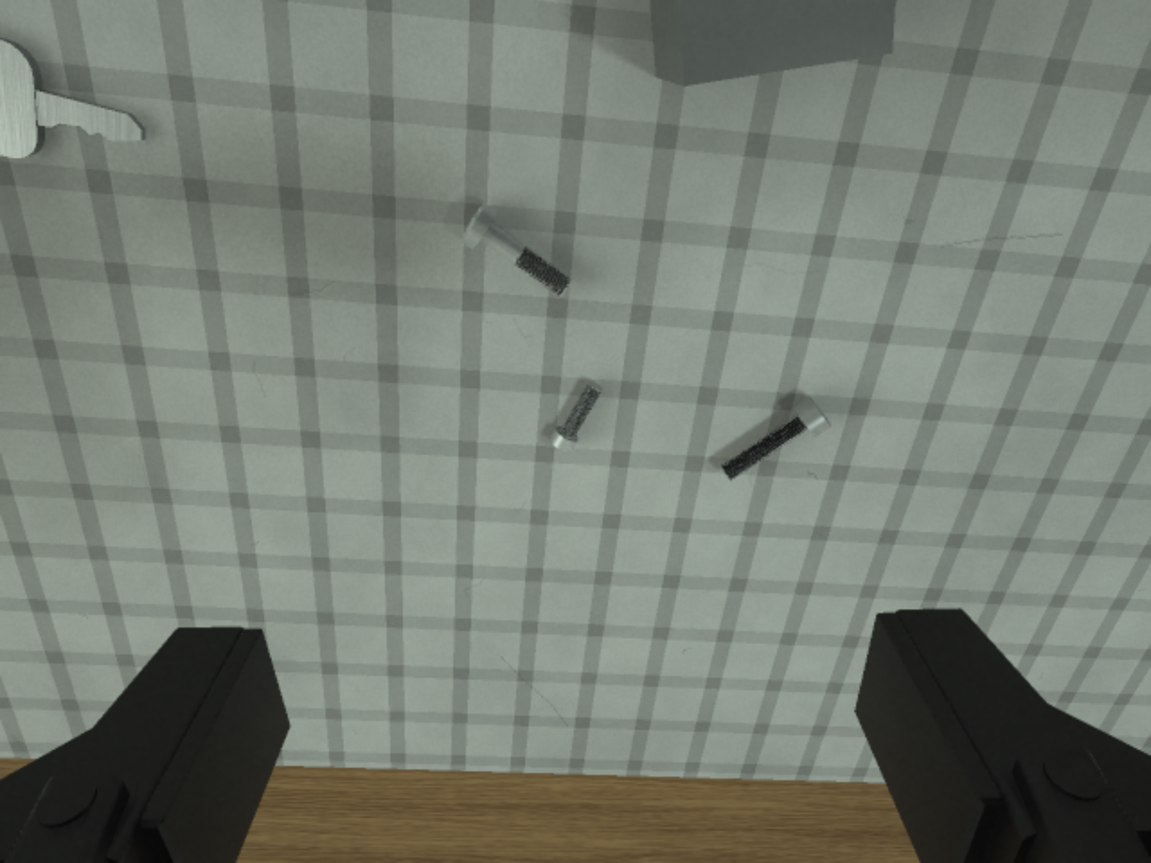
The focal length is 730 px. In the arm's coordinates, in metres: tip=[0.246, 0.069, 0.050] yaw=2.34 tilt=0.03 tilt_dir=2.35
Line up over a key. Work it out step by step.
Key: at (47, 108)
Where the gripper would land: (555, 322)
Error right in the picture ≈ -0.119 m
Error up in the picture ≈ 0.058 m
Picture right, in the arm's axes = (cos(yaw), sin(yaw)) = (cos(2.34), sin(2.34)) = (-0.696, 0.718)
Picture up, in the arm's axes = (-sin(yaw), cos(yaw)) = (-0.718, -0.696)
Move = error right * picture right + error up * picture up = -0.119 * (-0.696, 0.718) + 0.058 * (-0.718, -0.696) = (0.041, -0.126) m
Goal = tip + move = (0.246, 0.069) + (0.041, -0.126) = (0.287, -0.057) m
Length of the move = sqrt(0.041^2 + (-0.126)^2) = 0.133 m
Lined up before the move (within 0.02 m)? 0.133 >= 0.02, so no
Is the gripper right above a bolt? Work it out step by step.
Bolt: at (511, 250)
Where the gripper would land: (555, 322)
Error right in the picture ≈ -0.010 m
Error up in the picture ≈ 0.022 m
Picture right, in the arm's axes = (cos(yaw), sin(yaw)) = (cos(2.34), sin(2.34)) = (-0.696, 0.718)
Picture up, in the arm's axes = (-sin(yaw), cos(yaw)) = (-0.718, -0.696)
Move = error right * picture right + error up * picture up = -0.010 * (-0.696, 0.718) + 0.022 * (-0.718, -0.696) = (-0.009, -0.022) m
Goal = tip + move = (0.246, 0.069) + (-0.009, -0.022) = (0.237, 0.047) m
Length of the move = sqrt((-0.009)^2 + (-0.022)^2) = 0.024 m
Lined up (within 0.02 m)? 0.024 >= 0.02, so no
